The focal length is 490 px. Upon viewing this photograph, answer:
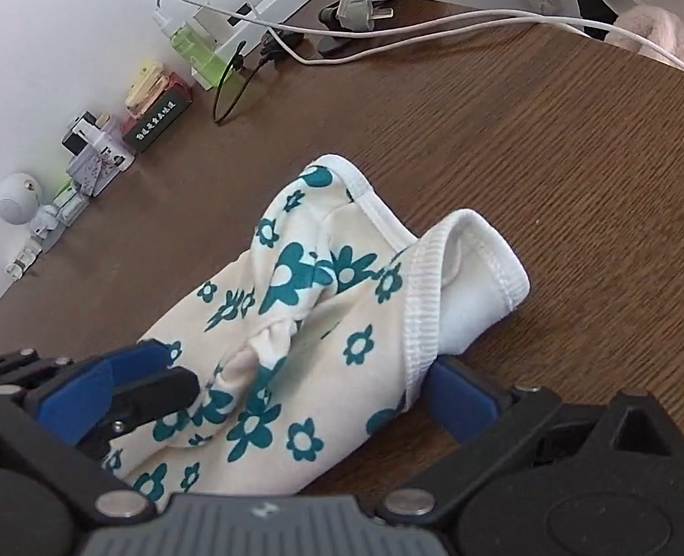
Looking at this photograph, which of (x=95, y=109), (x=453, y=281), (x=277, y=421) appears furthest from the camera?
(x=95, y=109)

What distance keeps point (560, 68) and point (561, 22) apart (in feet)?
0.15

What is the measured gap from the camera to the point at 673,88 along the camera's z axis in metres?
0.16

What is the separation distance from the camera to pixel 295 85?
1.308 ft

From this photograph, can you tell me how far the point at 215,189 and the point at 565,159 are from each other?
0.899ft

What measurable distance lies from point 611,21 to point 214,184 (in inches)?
20.00

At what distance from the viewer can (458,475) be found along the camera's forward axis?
6.6 centimetres

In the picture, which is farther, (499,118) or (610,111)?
(499,118)

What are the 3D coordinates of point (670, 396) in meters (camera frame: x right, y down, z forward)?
(0.091, 0.033, 0.109)

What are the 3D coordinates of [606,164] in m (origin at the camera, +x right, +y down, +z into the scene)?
(0.101, -0.040, 0.163)

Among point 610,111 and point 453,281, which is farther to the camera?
point 610,111

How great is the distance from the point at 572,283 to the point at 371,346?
7.0cm

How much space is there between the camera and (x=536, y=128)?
0.643 feet

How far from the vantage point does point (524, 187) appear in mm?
184

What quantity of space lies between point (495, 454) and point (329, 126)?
27.5 cm

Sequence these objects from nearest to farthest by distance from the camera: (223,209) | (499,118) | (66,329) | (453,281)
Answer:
1. (453,281)
2. (499,118)
3. (223,209)
4. (66,329)

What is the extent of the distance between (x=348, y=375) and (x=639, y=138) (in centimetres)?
13.9

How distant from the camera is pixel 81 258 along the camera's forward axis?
516 millimetres

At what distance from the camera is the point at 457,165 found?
0.21 m

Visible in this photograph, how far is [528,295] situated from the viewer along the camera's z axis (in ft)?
0.52

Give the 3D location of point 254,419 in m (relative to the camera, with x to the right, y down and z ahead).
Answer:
(-0.030, 0.051, 0.169)

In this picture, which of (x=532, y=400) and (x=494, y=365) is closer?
(x=532, y=400)

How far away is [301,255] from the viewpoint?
0.19 meters
